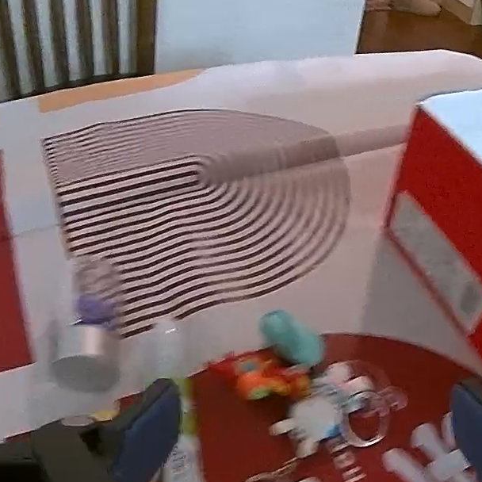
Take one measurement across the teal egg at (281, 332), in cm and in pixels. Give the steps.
Physical size ≈ 4.1 cm
Edges: (260, 317), (321, 361)
Size in the image = √((321 − 260)² + (361 − 317)²) = 75 px
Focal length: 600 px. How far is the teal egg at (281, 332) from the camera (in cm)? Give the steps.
Distance = focal length × physical size ÷ size in the image = 600 × 4.1 ÷ 75 = 32.8 cm
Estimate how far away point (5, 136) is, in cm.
45.3
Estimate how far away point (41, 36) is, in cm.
104.1
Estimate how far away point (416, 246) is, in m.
0.401
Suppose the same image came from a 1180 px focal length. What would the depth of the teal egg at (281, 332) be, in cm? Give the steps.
Distance = focal length × physical size ÷ size in the image = 1180 × 4.1 ÷ 75 = 64.5 cm
